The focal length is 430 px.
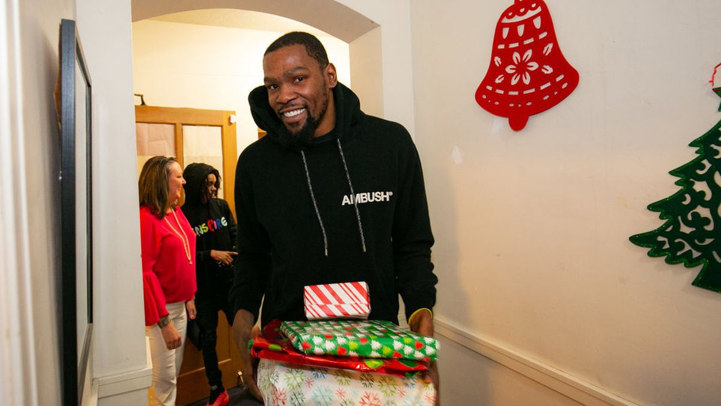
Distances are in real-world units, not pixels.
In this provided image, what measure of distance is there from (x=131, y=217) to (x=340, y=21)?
146cm

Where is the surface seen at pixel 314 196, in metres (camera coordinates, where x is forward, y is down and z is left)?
(1.31, -0.02, 0.14)

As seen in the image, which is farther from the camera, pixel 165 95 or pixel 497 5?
pixel 165 95

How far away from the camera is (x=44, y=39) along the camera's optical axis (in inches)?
29.0

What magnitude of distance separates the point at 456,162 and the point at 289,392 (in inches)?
55.5

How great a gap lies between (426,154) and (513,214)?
0.65 m

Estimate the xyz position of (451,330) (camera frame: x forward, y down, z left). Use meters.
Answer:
(2.09, 0.62, -0.45)

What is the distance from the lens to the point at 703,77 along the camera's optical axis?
108cm

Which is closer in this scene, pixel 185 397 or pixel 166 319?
pixel 166 319

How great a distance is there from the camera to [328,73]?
1.42 metres

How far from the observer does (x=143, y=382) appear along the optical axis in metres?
1.60

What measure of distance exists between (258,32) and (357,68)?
6.79 feet

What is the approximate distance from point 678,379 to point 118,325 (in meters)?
1.82

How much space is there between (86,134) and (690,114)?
5.44 feet

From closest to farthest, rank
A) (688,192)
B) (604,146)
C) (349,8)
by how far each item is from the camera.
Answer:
1. (688,192)
2. (604,146)
3. (349,8)

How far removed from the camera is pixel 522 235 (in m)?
1.67

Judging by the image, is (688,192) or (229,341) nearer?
(688,192)

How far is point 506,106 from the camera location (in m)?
1.69

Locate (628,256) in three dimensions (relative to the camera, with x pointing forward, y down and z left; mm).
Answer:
(1294, 163, -812)

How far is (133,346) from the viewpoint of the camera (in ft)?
5.23

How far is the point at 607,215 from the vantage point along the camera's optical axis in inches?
52.9

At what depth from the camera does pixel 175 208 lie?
280 centimetres

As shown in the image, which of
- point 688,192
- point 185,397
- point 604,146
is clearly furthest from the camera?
point 185,397
